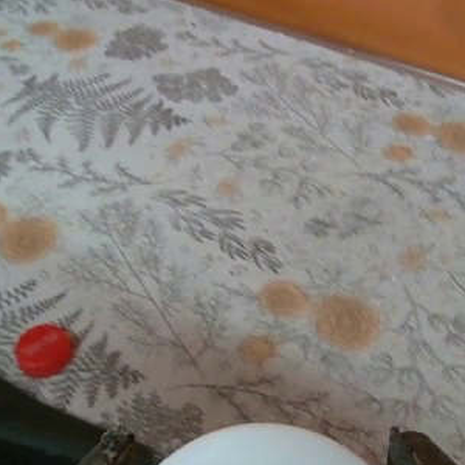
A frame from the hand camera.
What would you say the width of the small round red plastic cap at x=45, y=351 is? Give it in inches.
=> Roughly 1.2 in
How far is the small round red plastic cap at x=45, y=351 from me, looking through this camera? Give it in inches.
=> Roughly 13.0 in
